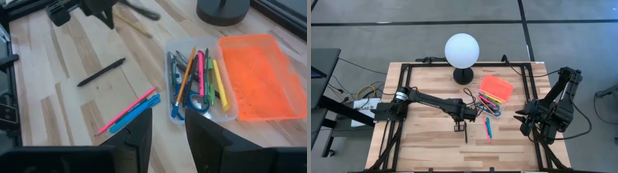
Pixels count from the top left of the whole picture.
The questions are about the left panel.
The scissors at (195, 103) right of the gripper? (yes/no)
yes
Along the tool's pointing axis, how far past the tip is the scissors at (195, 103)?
Something like 0.216 m.
